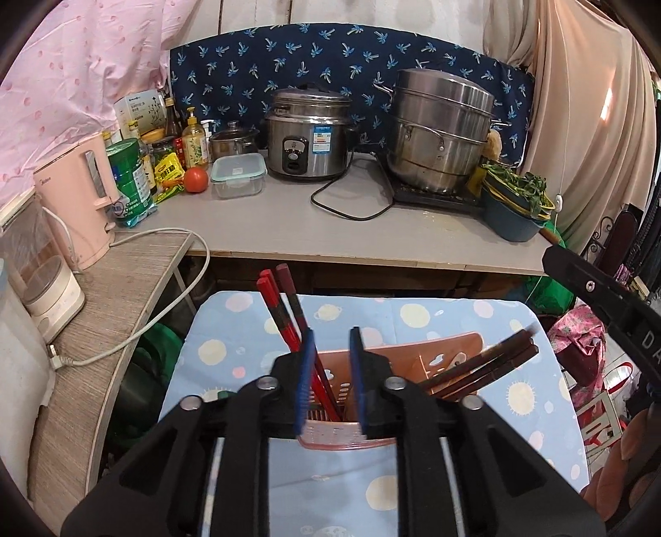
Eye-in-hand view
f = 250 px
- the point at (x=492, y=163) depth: 605 mm
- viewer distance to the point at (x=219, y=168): 599 mm
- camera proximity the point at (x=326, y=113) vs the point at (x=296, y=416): the point at (x=296, y=416)
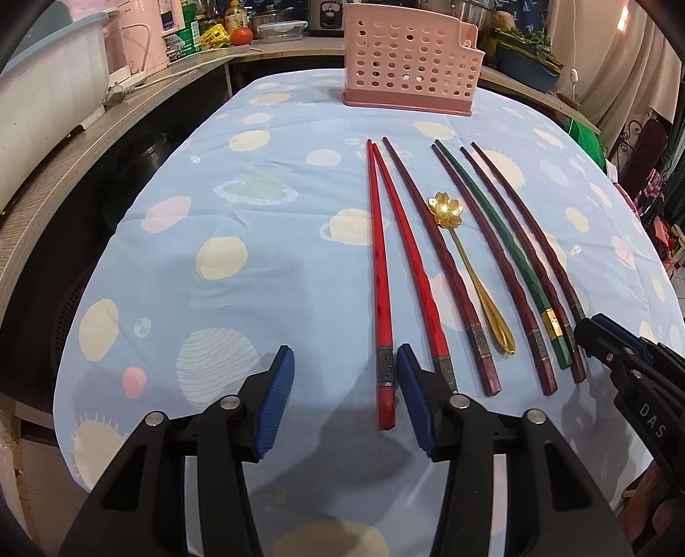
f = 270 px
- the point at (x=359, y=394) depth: 116 mm
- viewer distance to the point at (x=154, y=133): 384 mm
